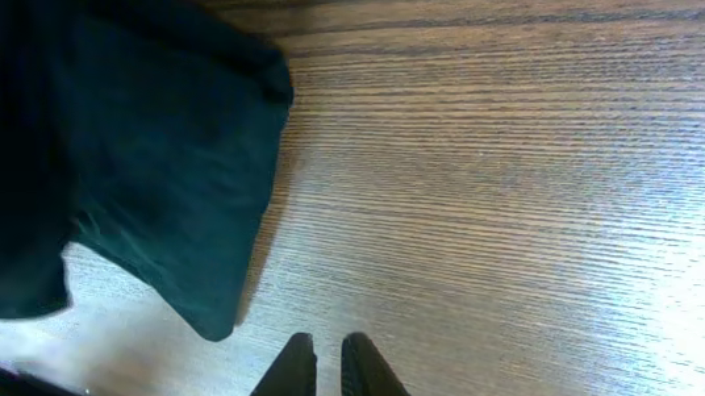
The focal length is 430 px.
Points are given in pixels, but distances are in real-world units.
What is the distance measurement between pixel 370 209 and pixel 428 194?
2.8cm

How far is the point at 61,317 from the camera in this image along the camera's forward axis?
0.357 m

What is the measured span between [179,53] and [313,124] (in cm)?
6.5

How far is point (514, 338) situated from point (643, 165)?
0.091 m

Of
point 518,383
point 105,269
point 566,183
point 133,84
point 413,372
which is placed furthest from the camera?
point 105,269

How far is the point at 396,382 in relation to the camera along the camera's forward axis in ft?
0.227

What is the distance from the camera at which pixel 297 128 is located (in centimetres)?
19.2

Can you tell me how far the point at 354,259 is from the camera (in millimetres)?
210

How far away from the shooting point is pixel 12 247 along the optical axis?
173 mm

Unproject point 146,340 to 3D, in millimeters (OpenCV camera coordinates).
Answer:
(-158, 109, 318)

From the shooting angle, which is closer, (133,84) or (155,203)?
(133,84)

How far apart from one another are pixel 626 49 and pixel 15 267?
248 mm

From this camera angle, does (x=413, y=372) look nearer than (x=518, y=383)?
No

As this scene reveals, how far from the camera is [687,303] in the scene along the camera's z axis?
16.2cm

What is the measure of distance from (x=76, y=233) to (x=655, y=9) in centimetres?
26.2

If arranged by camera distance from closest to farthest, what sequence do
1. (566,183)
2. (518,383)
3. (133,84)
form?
(566,183), (133,84), (518,383)

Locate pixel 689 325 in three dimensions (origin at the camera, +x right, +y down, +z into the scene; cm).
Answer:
(12.5, 4.7, 16.4)

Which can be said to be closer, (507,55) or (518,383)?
(507,55)

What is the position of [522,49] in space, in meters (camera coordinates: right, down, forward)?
(0.058, -0.050, 0.147)

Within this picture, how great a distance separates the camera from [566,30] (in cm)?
14.1

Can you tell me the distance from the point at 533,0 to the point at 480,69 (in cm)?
2.6

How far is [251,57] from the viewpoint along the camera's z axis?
178mm

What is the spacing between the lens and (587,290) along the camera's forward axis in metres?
0.173
